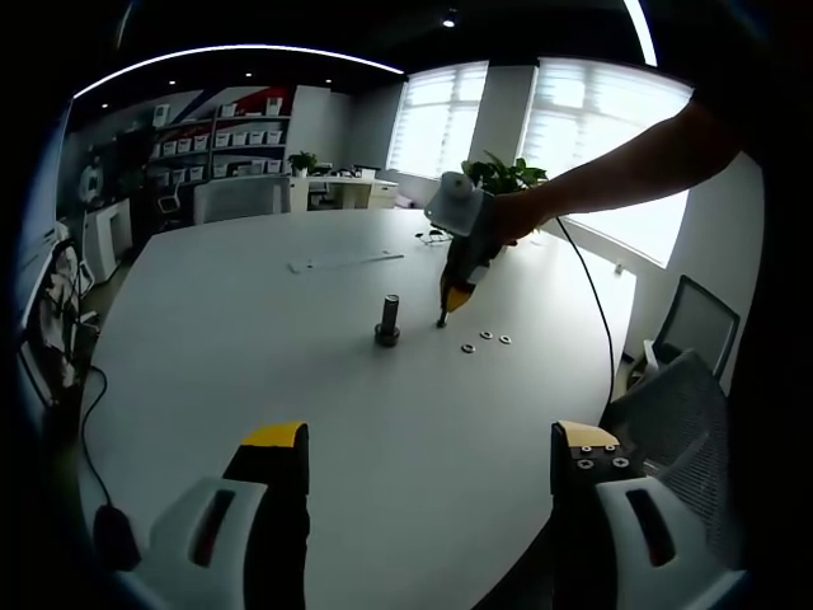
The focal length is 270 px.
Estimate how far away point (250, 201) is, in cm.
88.0
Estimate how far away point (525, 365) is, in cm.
38.9
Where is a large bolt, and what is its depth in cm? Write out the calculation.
Pixel: (388, 319)
Edge pixels: (387, 296), (387, 346)
Size in pixels = 346 - 296 = 50 px
Real size ≈ 7.0 cm
Distance = focal length · real size / size in pixels = 270 · 7.0 / 50 = 37.8 cm
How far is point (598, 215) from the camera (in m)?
1.888
